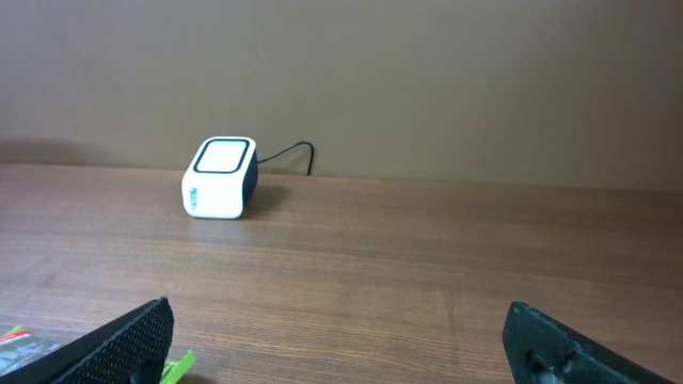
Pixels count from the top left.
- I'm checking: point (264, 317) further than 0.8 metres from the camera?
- No
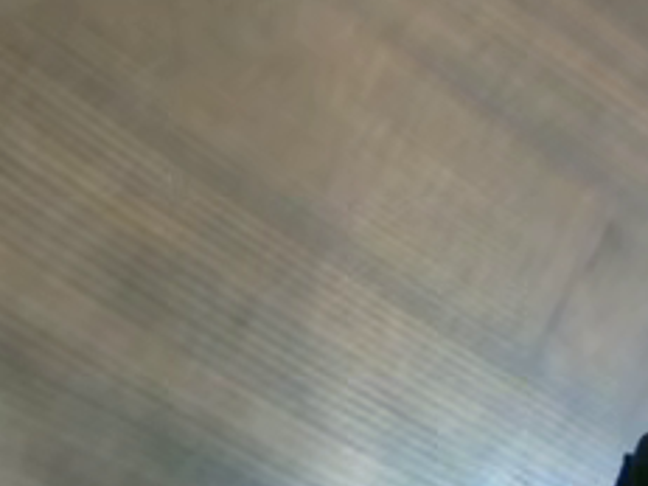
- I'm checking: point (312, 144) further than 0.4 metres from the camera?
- No
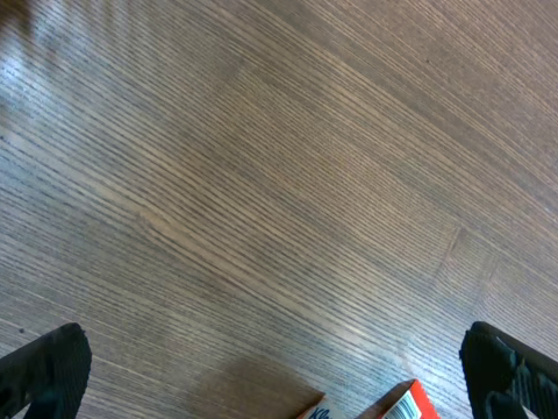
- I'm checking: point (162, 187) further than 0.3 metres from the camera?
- No
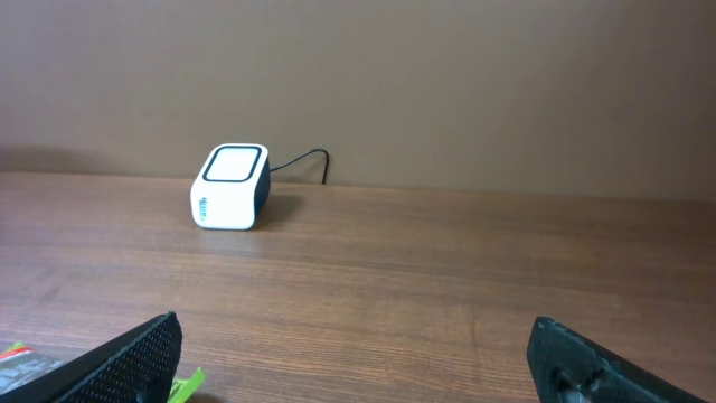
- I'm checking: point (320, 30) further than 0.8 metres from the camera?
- No
